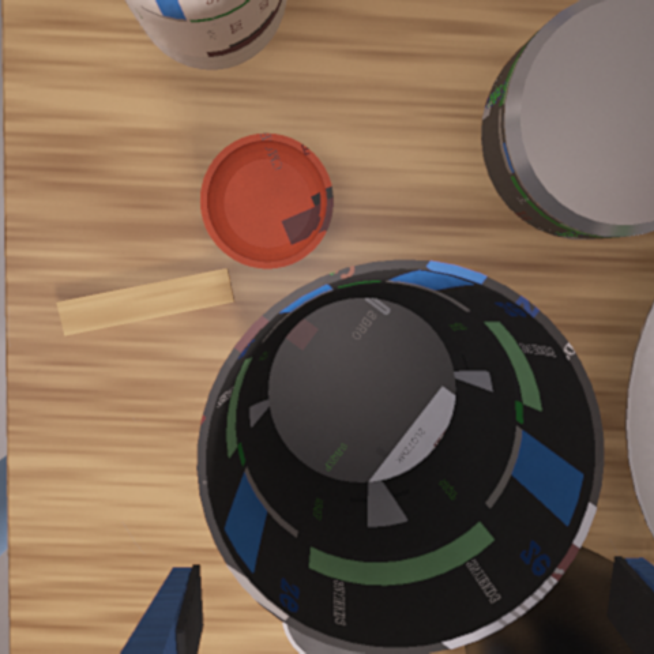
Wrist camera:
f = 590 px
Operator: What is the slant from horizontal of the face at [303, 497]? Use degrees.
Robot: approx. 80 deg
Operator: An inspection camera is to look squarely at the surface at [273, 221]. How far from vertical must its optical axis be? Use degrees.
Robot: approx. 0 deg
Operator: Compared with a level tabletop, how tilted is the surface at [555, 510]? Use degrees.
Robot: approx. 85 deg
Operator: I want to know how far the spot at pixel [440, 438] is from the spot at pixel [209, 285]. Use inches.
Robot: approx. 5 inches
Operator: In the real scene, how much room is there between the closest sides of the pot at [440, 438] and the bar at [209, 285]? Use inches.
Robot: approx. 1 inch
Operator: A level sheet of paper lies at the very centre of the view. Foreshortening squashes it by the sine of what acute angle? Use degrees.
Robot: approx. 83 deg
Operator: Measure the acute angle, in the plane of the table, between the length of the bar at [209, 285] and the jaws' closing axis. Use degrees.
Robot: approx. 11 deg
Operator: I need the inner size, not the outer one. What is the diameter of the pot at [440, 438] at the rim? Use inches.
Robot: approx. 4 inches
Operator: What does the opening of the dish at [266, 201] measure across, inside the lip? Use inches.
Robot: approx. 2 inches
